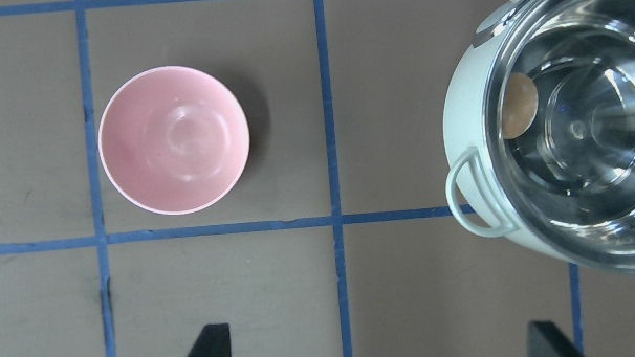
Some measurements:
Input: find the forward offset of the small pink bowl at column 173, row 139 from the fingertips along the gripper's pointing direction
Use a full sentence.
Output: The fingertips would draw level with the small pink bowl at column 173, row 139 after a forward move of 0.331 metres.
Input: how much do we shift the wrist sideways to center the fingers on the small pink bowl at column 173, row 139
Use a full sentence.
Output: Lining my fingers up with the small pink bowl at column 173, row 139 takes a sideways move of 0.177 metres left.
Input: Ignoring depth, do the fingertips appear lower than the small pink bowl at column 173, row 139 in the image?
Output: Yes.
